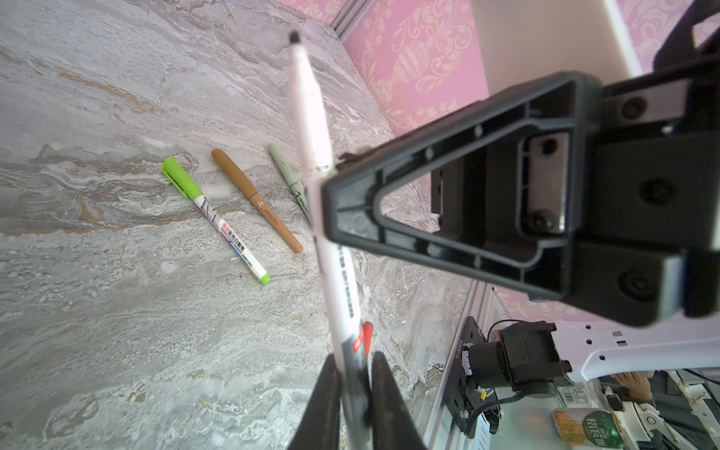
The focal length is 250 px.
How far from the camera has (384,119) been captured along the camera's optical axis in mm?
654

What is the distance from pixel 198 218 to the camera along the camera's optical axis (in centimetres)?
23.8

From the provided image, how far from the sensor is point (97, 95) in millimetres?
221

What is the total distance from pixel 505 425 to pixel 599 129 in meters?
0.571

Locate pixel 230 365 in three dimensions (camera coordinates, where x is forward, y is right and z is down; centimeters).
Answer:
(20.9, -10.5, 11.2)

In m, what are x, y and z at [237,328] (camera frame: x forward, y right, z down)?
(0.223, -0.106, 0.089)

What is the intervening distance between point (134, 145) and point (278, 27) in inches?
14.89

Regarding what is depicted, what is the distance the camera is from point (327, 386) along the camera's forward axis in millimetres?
76

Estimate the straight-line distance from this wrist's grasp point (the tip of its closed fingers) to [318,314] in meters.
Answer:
0.201

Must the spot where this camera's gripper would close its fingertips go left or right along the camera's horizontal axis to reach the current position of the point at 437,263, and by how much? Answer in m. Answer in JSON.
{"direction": "right", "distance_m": 0.023}

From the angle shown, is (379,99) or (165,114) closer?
(165,114)

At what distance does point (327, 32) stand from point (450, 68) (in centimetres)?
31.7

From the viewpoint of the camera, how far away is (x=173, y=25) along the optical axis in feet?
1.019

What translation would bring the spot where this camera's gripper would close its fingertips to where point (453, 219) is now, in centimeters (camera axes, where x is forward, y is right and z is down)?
(0.9, 4.0, -5.1)

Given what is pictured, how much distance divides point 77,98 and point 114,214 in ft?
0.339

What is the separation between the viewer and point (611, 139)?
0.261ft

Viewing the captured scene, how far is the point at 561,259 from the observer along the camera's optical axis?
0.080 meters

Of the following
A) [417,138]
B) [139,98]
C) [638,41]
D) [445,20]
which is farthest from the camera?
[445,20]

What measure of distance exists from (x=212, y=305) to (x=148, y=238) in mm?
71

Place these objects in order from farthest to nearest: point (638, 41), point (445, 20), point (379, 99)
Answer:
point (379, 99) → point (445, 20) → point (638, 41)

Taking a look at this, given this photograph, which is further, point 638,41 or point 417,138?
point 638,41

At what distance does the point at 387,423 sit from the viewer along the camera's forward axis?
0.062 meters

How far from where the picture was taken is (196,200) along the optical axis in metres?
0.236

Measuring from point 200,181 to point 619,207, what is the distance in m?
0.297

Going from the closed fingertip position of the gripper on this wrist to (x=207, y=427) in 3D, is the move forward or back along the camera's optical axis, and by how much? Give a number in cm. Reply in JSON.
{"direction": "forward", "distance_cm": 8.9}

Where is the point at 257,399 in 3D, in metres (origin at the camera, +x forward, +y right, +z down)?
(0.213, -0.084, 0.141)

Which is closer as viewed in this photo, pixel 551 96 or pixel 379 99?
pixel 551 96
